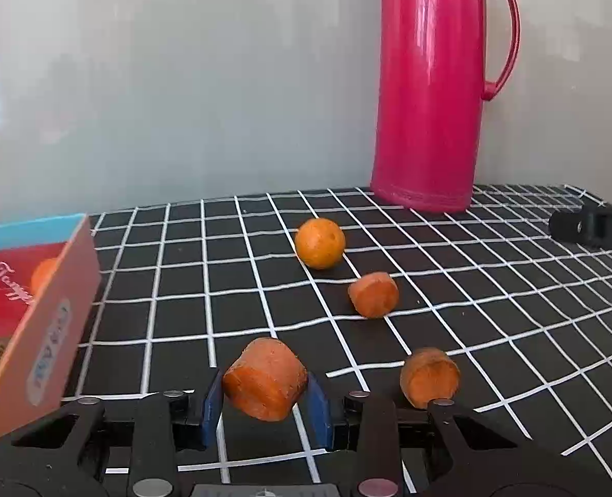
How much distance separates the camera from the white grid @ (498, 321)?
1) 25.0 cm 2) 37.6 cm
1) 25.0 cm
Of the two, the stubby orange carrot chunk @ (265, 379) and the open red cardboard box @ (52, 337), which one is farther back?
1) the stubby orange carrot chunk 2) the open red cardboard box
2) the open red cardboard box
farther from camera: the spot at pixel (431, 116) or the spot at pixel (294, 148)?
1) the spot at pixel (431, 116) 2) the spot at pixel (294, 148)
2) the spot at pixel (294, 148)
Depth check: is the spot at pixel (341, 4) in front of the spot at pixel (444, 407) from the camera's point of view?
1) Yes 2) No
2) No
